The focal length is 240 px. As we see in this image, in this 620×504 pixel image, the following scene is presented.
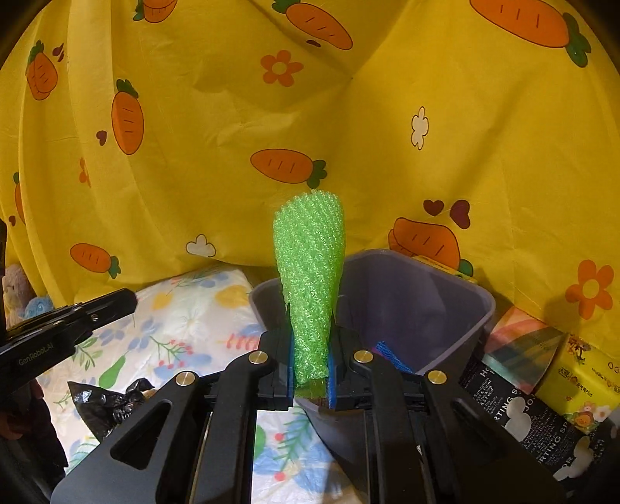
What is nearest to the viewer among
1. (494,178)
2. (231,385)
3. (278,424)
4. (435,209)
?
(231,385)

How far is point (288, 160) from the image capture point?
1.623 ft

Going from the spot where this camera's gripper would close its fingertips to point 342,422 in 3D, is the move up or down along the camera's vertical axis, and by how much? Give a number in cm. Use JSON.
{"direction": "down", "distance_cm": 8.1}

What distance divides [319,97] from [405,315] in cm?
46.0

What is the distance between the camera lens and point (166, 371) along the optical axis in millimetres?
287

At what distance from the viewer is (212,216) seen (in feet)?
1.553

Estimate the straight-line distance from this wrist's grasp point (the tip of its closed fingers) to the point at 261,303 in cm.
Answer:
19.5

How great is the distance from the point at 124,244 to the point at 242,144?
1.167ft

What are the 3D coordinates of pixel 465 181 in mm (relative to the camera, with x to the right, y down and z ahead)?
(234, -108, 290)

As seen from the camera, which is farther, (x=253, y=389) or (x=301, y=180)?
(x=301, y=180)

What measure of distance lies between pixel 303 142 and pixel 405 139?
0.221 metres

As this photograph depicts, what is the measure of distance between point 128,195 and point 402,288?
523mm

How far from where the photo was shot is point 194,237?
44.5 cm

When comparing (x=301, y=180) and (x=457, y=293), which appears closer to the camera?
(x=457, y=293)

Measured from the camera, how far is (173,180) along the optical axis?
403 millimetres

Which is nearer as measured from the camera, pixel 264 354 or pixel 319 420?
pixel 264 354

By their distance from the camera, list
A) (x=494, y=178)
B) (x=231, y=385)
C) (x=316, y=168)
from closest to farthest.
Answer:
(x=231, y=385) → (x=494, y=178) → (x=316, y=168)

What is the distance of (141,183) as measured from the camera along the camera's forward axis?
0.351 metres

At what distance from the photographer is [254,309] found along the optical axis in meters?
0.271

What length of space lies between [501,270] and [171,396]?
413mm

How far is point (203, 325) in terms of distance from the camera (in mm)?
368

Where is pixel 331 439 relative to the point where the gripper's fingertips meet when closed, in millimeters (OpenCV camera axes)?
(20, 132, 39)

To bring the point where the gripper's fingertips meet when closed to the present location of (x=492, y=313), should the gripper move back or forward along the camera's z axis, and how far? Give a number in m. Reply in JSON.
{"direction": "forward", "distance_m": 0.052}

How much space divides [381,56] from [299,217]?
0.403m

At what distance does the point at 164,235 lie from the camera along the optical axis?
0.418 m

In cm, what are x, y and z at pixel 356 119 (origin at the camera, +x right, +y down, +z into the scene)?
(10.5, -28.8, 45.1)

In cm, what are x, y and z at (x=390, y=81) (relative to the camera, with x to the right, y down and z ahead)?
(14.9, -30.9, 33.0)
